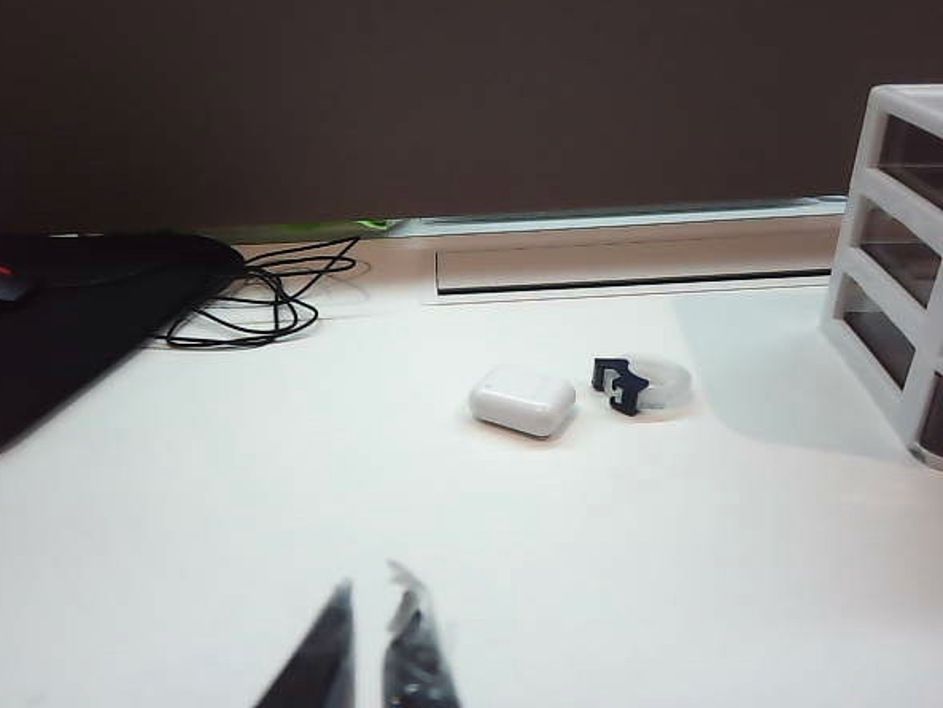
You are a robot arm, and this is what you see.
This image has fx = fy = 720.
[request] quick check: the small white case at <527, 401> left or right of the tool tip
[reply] right
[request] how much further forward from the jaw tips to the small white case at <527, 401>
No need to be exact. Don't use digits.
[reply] twenty-six centimetres
